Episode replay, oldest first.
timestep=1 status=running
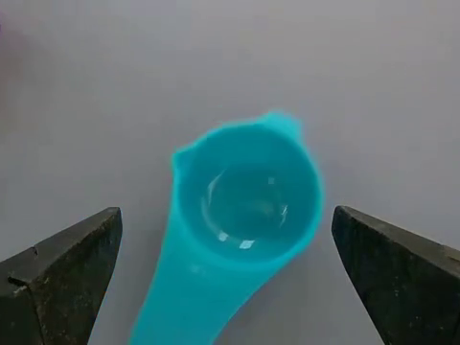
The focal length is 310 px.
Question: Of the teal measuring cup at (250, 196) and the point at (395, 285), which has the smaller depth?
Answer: the point at (395, 285)

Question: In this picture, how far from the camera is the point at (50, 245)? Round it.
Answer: 7 cm.

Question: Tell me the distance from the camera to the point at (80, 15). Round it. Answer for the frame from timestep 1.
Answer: About 20 cm.

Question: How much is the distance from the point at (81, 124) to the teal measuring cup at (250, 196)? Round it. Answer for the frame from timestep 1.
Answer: 12 cm

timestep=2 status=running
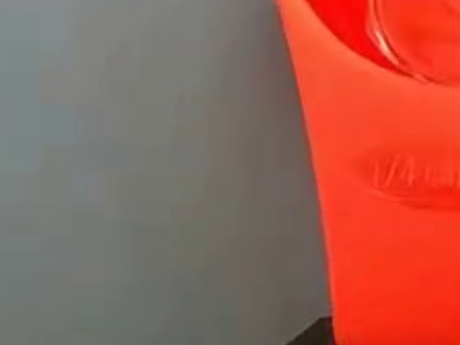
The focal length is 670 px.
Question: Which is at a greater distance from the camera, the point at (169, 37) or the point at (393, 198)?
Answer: Looks like the point at (169, 37).

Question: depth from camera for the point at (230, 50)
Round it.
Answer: 12 cm from the camera.

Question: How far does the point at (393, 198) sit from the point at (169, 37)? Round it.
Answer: Somewhere around 6 cm.

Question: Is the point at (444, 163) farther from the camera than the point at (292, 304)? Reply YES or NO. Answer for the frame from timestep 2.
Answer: NO

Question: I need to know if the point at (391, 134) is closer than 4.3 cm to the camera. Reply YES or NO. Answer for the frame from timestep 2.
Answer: NO

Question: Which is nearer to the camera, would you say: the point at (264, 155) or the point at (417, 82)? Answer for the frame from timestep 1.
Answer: It's the point at (264, 155).

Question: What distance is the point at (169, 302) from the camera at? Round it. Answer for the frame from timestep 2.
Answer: 11 cm.

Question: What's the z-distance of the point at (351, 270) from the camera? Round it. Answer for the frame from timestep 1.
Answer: I'd say 10 cm.

